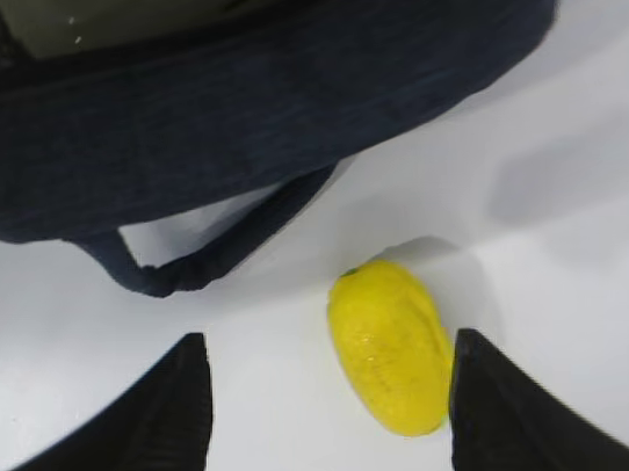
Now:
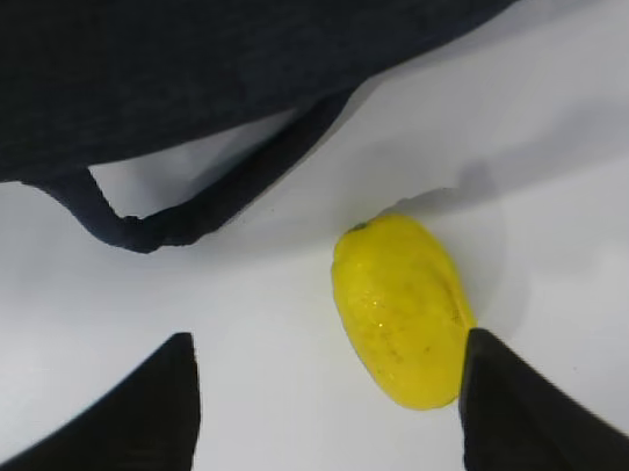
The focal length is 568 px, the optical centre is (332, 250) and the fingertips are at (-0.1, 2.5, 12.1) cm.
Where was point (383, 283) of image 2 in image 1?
[373, 321]
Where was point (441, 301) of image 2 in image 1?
[424, 335]
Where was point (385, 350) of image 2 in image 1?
[376, 382]
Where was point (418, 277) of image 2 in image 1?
[403, 315]
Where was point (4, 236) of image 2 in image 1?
[37, 291]
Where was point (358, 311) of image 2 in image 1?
[350, 347]
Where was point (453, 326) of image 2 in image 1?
[435, 358]
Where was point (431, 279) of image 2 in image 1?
[415, 316]
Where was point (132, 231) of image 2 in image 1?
[151, 279]
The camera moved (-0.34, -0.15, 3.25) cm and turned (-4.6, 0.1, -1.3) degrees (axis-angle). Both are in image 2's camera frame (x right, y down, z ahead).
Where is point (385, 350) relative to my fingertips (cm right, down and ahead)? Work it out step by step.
Same point in image 1: (376, 382)
Lens distortion: small, but there's too little parallax to triangulate reliably
Depth ≈ 19.1 cm
Right of the camera = (x − centre x) × depth ÷ focal length = (385 − 332) × 19.1 ÷ 568 = 1.8 cm
Down from the camera = (y − centre y) × depth ÷ focal length = (350 − 250) × 19.1 ÷ 568 = 3.4 cm
Offset = (right, down, depth) − fingertips = (1.8, 3.4, 19.1) − (-0.1, 2.5, 12.1) = (1.9, 0.9, 7.0) cm
Between the fingers? no
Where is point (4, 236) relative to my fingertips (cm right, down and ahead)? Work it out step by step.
Same point in image 1: (37, 291)
Lens distortion: small
Without the rotation = (37, 291) rotated by (4.6, -0.1, 1.3) degrees = (36, 239)
Parallax in x = 36 − 4 = 32 px
Pixels from centre = 36 − 332 = -296 px
Depth = (focal length × move right − pixels from centre × move ahead) ÷ parallax = (568 × (-0.34) − (-296) × 3.25) ÷ 32 = (-193.12 − (-962)) ÷ 32 = 768.88 ÷ 32 = 24.0 cm
Right of the camera ≈ -13.7 cm
Down from the camera ≈ -0.6 cm
Offset = (right, down, depth) − fingertips = (-13.7, -0.6, 24.0) − (-0.1, 2.5, 12.1) = (-13.6, -3.1, 11.9) cm
Between the fingers? no
